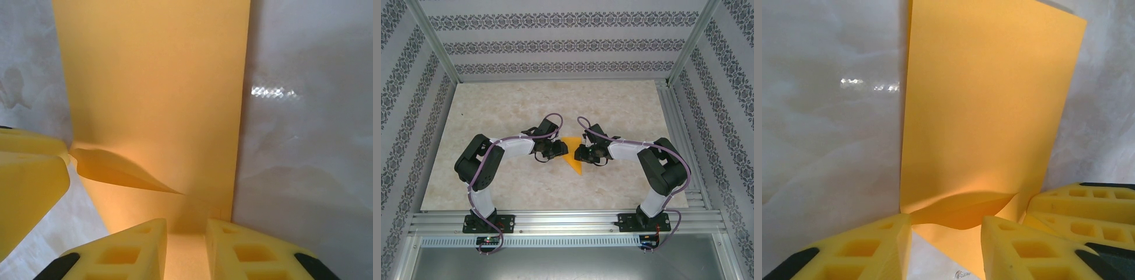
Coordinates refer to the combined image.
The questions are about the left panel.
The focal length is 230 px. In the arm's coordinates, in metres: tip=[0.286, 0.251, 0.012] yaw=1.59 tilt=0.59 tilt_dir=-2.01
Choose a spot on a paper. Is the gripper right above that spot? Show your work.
Paper: pixel (157, 87)
Where the gripper would land: (192, 225)
Gap right in the picture ≈ -0.014 m
Gap up in the picture ≈ 0.056 m
Picture right, in the arm's axes = (cos(yaw), sin(yaw)) = (cos(1.59), sin(1.59)) = (-0.019, 1.000)
Picture up, in the arm's axes = (-sin(yaw), cos(yaw)) = (-1.000, -0.019)
Move = gap right * picture right + gap up * picture up = -0.014 * (-0.019, 1.000) + 0.056 * (-1.000, -0.019) = (-0.056, -0.015) m
Target = tip + move = (0.286, 0.251) + (-0.056, -0.015) = (0.230, 0.236) m
Length of the move = sqrt((-0.056)^2 + (-0.015)^2) = 0.058 m
Lined up (within 0.02 m)? 0.058 >= 0.02, so no
